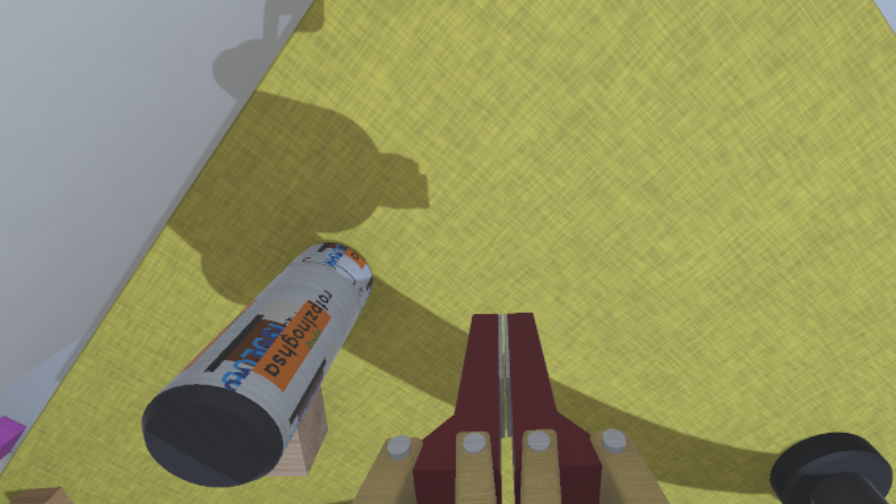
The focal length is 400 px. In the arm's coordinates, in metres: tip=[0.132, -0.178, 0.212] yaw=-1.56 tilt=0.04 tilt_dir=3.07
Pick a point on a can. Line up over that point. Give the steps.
Can: at (258, 374)
Spot straight below the gripper: (500, 203)
Gap right in the picture ≈ -0.099 m
Gap up in the picture ≈ -0.028 m
Picture right, in the arm's axes = (cos(yaw), sin(yaw)) = (cos(-1.56), sin(-1.56)) = (0.011, -1.000)
Picture up, in the arm's axes = (-sin(yaw), cos(yaw)) = (1.000, 0.011)
Move = gap right × picture right + gap up × picture up = -0.099 × (0.011, -1.000) + (-0.028) × (1.000, 0.011) = (-0.029, 0.099) m
Target = tip + move = (0.132, -0.178) + (-0.029, 0.099) = (0.103, -0.079) m
Distance to move = √((-0.029)² + 0.099²) = 0.103 m
Lined up before moving (within 0.02 m)? 0.103 ≥ 0.02, so no
